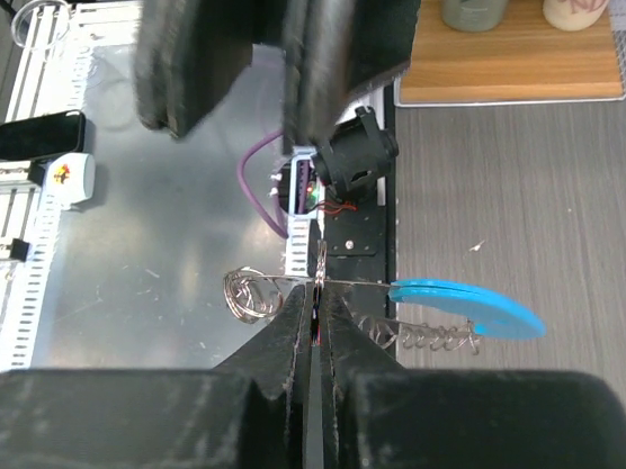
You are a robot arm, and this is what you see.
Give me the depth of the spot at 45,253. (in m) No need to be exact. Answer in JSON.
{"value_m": 0.62}
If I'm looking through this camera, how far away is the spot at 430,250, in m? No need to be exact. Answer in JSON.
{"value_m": 0.55}
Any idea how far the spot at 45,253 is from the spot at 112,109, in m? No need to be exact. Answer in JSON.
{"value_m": 0.24}
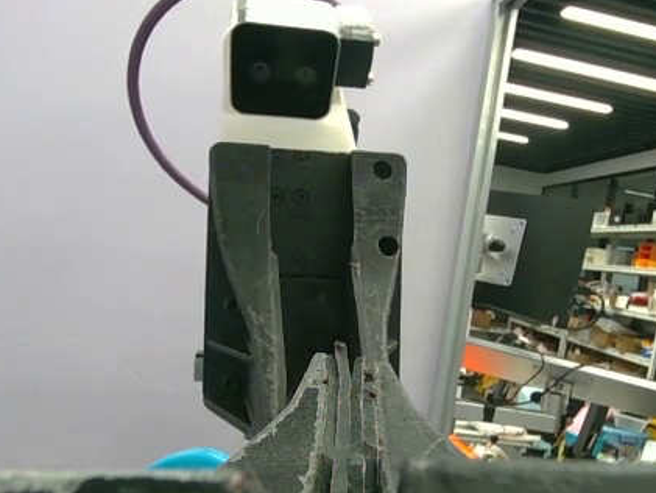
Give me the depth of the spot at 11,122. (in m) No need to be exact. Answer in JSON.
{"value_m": 0.81}
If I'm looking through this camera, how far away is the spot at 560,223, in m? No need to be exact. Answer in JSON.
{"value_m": 0.98}
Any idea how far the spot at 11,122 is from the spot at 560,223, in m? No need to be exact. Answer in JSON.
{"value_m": 0.80}
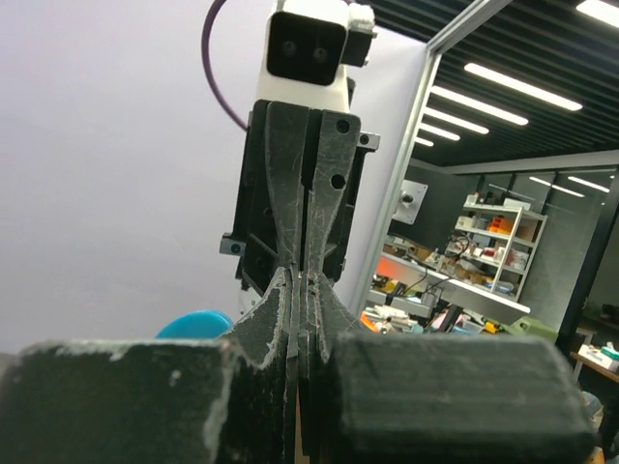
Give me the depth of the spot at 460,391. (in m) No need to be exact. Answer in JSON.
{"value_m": 0.03}
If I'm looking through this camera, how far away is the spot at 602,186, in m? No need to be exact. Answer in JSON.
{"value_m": 4.23}
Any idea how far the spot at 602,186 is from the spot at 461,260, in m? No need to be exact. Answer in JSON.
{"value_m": 1.98}
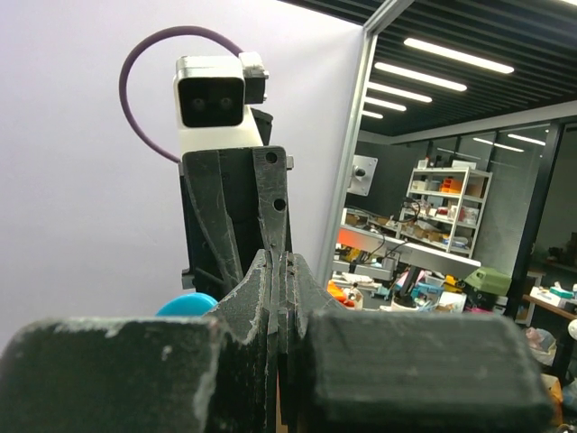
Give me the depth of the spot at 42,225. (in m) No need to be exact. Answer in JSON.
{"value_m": 0.79}
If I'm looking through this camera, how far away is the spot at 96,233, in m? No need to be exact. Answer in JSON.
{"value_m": 0.81}
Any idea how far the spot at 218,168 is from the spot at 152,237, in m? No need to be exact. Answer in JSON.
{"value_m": 0.68}
